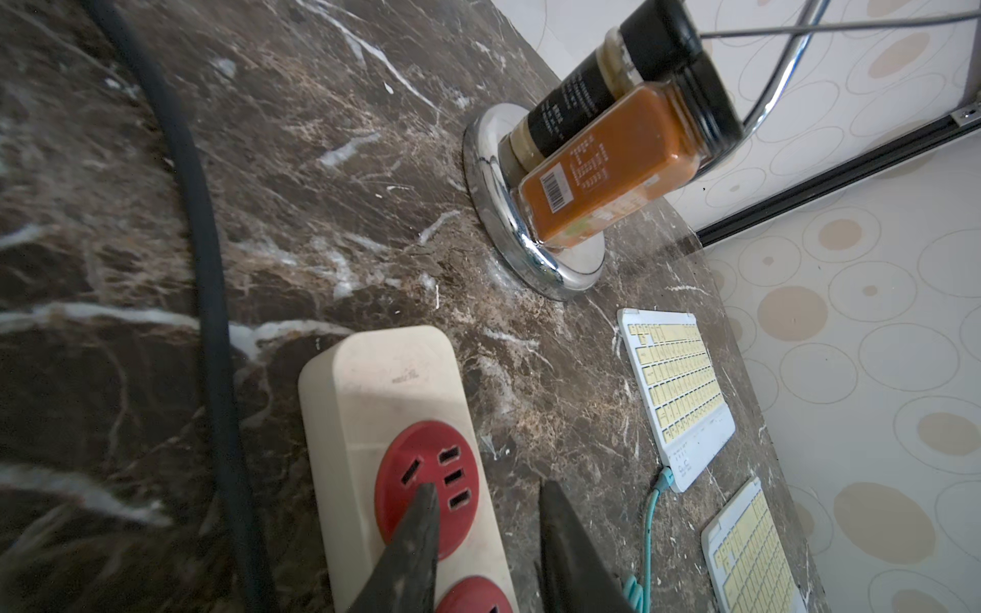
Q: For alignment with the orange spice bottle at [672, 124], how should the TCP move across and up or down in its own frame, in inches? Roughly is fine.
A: It's 3 inches right and 3 inches up in the gripper's frame.
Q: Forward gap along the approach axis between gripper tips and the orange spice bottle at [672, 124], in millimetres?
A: Approx. 112 millimetres.
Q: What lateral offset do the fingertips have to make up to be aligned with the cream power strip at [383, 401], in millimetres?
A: Estimate: 31 millimetres left.
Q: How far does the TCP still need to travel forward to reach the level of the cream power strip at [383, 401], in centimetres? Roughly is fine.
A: Estimated 2 centimetres.
